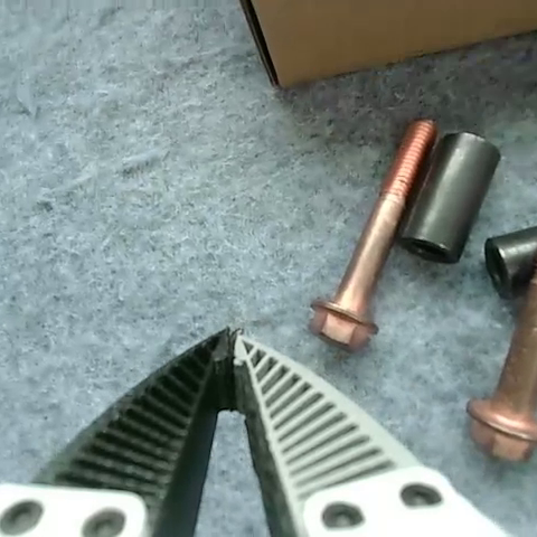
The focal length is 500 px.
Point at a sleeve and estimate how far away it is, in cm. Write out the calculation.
Position in the image: (448, 195)
Opposite edges: (422, 258), (473, 134)
Size in the image = √((473 - 422)² + (258 - 134)²) = 134 px
Real size ≈ 3.8 cm
Depth = focal length × real size / size in the image = 500 × 3.8 / 134 = 14.2 cm
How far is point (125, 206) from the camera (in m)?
0.18
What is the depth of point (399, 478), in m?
0.08
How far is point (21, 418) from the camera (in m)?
0.17
